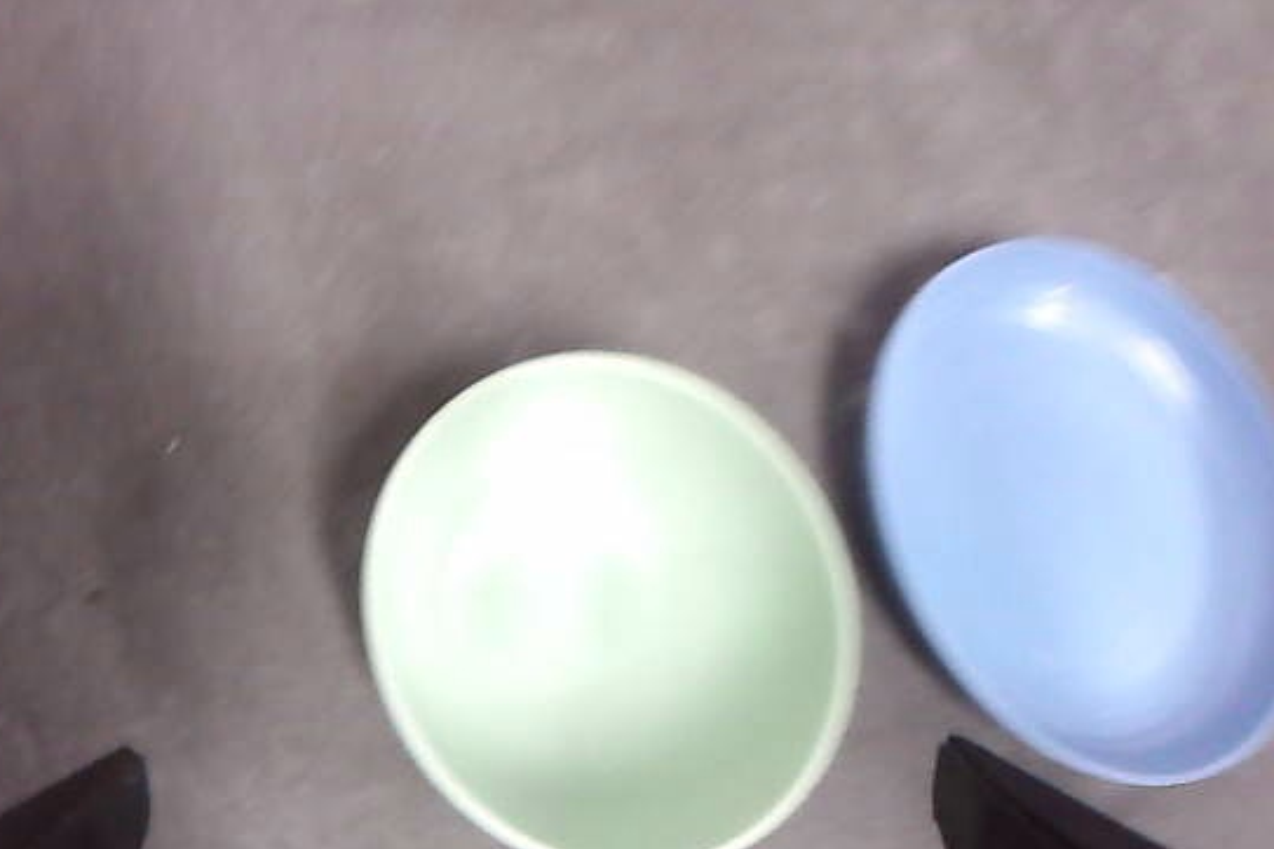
<question>Please work out how wide the green bowl at (608, 587) is.
A. 11.7 inches
B. 5.4 inches</question>
<answer>B. 5.4 inches</answer>
<question>Find the distance between the blue plate at (1073, 439) and the camera.
A. 16.0 inches
B. 8.0 inches</question>
<answer>A. 16.0 inches</answer>
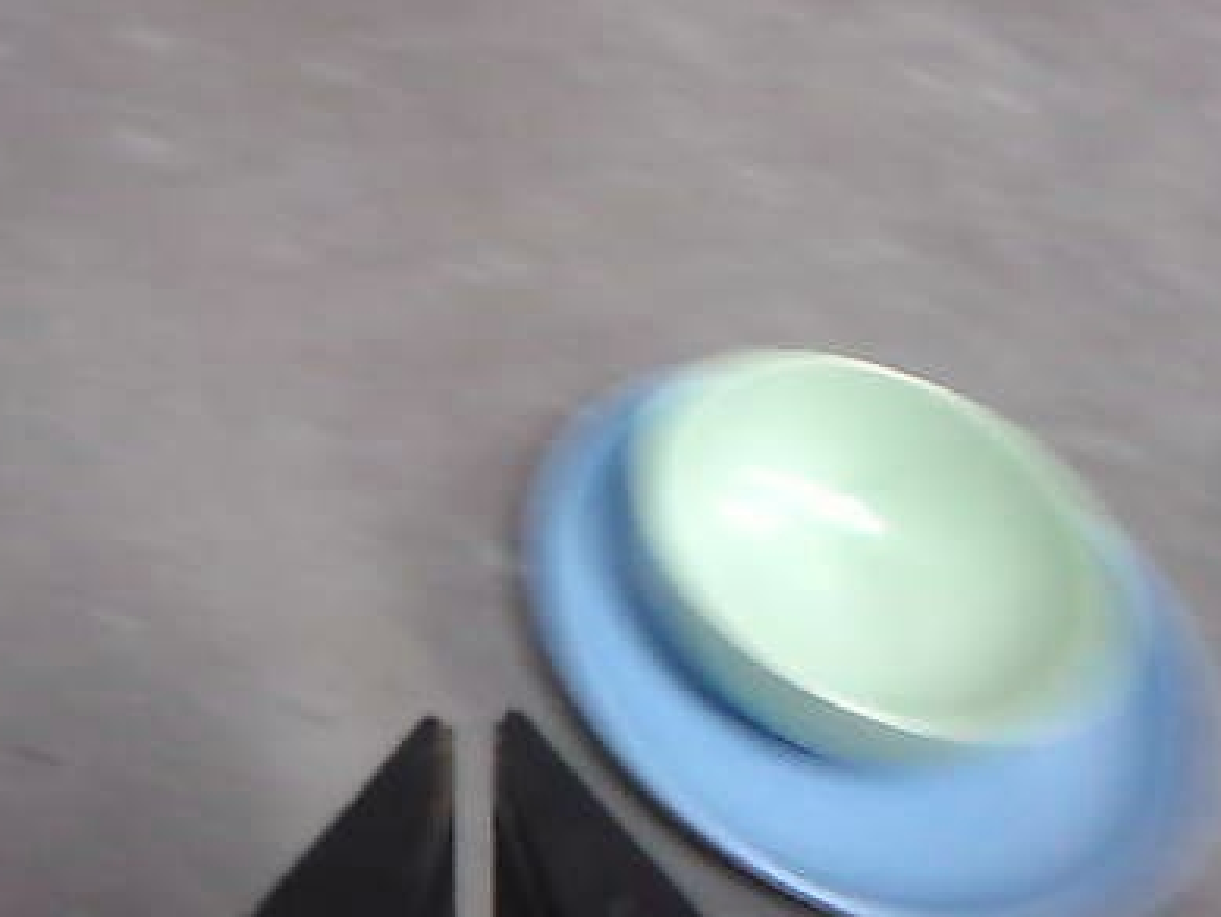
<question>Find the distance between the green bowl at (867, 557) and the camera.
A. 18.5 inches
B. 37.4 inches</question>
<answer>A. 18.5 inches</answer>
